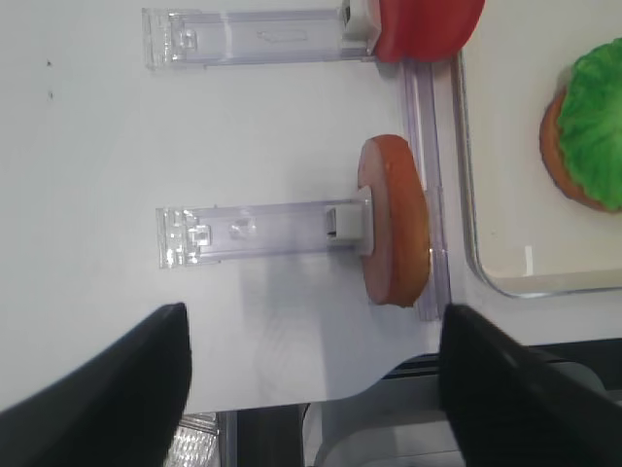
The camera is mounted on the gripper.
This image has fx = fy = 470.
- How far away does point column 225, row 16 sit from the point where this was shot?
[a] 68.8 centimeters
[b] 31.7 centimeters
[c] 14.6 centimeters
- [b] 31.7 centimeters
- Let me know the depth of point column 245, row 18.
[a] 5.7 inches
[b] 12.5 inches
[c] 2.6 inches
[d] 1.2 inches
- [b] 12.5 inches
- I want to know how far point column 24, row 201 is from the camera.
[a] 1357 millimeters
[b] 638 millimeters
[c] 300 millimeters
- [c] 300 millimeters
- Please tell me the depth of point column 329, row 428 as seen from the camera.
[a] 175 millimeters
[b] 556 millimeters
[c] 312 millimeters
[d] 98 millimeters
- [c] 312 millimeters
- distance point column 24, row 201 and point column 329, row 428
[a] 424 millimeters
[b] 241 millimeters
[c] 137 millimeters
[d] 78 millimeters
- [b] 241 millimeters
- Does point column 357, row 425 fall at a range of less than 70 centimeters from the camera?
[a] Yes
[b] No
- [a] Yes
